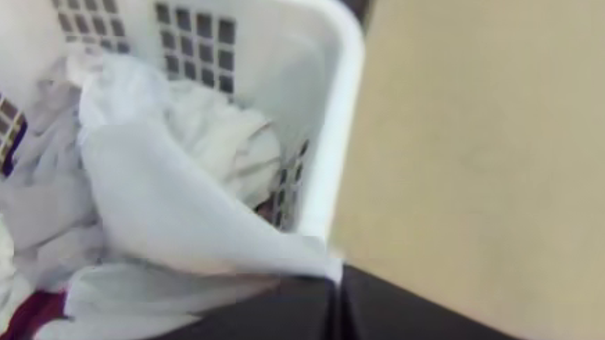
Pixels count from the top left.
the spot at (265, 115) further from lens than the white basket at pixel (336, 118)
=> yes
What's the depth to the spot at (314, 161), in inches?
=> Around 12.5 in.
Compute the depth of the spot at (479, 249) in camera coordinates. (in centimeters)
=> About 32.3 cm.
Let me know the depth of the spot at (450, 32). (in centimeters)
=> 37.9 cm from the camera.
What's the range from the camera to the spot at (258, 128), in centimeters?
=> 46.6 cm, roughly.
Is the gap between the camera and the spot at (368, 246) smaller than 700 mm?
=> yes
